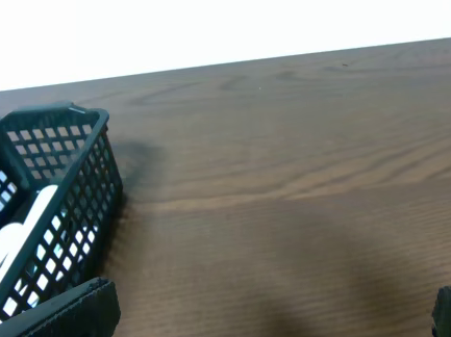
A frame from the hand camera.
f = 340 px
The black basket seen at <57, 198> lies roughly 0.19 m from the fingertips.
